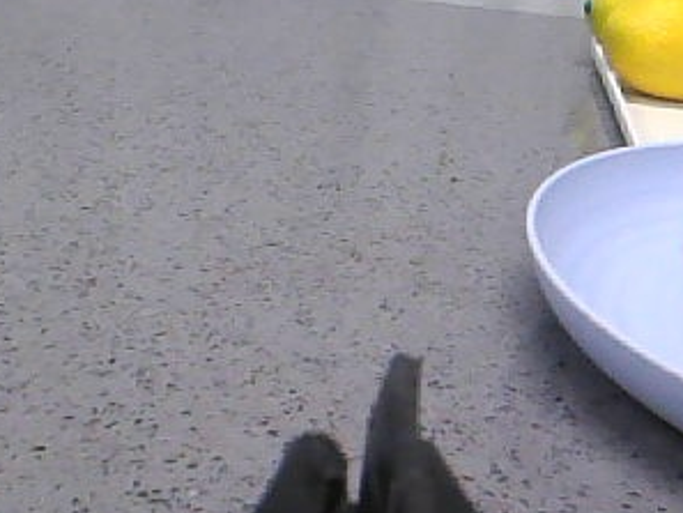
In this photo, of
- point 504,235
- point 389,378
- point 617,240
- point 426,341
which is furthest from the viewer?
point 504,235

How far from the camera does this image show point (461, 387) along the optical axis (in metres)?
0.30

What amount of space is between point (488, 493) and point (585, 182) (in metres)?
0.15

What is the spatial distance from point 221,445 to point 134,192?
0.16 metres

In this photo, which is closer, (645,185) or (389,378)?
(389,378)

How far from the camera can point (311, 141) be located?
1.572 feet

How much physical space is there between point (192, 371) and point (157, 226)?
0.318 ft

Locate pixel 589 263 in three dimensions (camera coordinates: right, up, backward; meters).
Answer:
(0.080, -0.002, -0.359)

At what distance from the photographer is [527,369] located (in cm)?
31.3

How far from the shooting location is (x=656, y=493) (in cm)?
26.4

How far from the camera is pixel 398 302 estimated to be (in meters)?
0.35

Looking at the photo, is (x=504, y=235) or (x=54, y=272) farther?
(x=504, y=235)

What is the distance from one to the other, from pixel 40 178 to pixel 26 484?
18.5cm

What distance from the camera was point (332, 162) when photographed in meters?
0.46

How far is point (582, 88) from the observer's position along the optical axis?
595 mm

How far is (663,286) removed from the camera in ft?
1.18

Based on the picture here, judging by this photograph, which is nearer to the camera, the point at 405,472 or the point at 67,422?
the point at 405,472

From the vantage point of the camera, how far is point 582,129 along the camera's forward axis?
1.729 feet

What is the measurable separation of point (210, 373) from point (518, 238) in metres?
0.15

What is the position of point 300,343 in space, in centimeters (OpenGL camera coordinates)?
(-1.2, -2.5, -31.7)

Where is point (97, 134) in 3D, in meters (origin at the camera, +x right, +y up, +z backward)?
(-0.099, 0.050, -0.462)

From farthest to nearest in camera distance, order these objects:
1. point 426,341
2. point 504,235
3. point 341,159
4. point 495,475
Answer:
point 341,159 → point 504,235 → point 426,341 → point 495,475
